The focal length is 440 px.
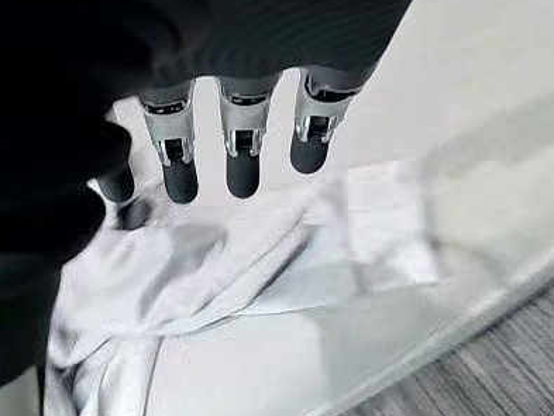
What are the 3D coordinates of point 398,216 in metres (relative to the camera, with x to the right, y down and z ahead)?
(0.082, 0.006, 0.323)

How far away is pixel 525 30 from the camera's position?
298 mm

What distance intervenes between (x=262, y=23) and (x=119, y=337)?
1.265ft

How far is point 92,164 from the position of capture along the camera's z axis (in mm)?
60

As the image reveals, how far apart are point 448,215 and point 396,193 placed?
0.116 feet

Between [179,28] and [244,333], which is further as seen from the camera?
[244,333]

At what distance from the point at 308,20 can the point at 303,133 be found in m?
0.088

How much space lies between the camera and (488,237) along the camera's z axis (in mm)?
305

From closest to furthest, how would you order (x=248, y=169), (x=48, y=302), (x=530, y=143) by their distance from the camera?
1. (x=48, y=302)
2. (x=248, y=169)
3. (x=530, y=143)

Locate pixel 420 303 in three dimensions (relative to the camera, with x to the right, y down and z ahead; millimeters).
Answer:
(96, 65, 317)

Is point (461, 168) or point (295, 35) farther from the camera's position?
point (461, 168)

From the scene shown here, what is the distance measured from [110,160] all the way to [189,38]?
0.072 feet

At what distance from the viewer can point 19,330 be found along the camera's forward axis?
57mm

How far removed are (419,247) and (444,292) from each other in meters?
0.034

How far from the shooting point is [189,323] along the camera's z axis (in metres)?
0.376

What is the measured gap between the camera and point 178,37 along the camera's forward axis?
0.065m

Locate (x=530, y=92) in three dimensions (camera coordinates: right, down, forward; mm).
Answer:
(144, -66, 284)

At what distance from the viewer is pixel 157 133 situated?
0.162m

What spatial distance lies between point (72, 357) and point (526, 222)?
1.287 ft

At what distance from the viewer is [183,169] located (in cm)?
18.2

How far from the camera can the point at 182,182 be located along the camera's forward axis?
188 mm

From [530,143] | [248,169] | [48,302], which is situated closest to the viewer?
[48,302]

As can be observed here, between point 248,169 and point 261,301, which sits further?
point 261,301
